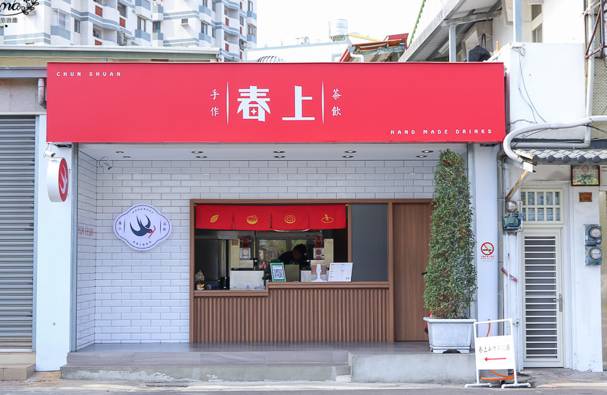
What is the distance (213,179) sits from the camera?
13.0m

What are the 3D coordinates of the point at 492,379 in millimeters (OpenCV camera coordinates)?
(2846, 2744, 10213)

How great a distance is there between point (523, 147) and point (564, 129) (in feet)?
2.77

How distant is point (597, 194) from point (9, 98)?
10.1 m

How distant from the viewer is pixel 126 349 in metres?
11.6

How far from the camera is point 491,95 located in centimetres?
1133

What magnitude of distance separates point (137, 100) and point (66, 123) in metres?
1.21

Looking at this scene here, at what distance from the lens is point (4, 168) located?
37.7 ft

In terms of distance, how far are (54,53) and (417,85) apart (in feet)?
27.5

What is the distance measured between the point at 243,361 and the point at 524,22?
906cm

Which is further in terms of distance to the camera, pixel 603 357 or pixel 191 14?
pixel 191 14

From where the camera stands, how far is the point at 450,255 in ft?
36.5

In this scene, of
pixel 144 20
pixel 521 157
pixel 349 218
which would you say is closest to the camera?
pixel 521 157

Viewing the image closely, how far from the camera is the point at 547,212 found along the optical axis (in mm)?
11727

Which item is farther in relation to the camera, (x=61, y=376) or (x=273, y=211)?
(x=273, y=211)

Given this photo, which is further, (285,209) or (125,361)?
(285,209)

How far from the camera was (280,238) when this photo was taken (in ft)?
44.8

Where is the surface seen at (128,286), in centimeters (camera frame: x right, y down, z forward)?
(-330, 168, 1272)

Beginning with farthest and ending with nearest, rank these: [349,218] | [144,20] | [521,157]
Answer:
1. [144,20]
2. [349,218]
3. [521,157]

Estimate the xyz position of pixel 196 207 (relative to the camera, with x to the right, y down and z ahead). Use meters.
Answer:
(-2.07, 0.20, 13.01)

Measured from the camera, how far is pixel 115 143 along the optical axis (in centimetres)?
1120

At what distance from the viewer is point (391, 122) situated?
1127 cm

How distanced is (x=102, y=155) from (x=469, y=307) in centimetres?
712
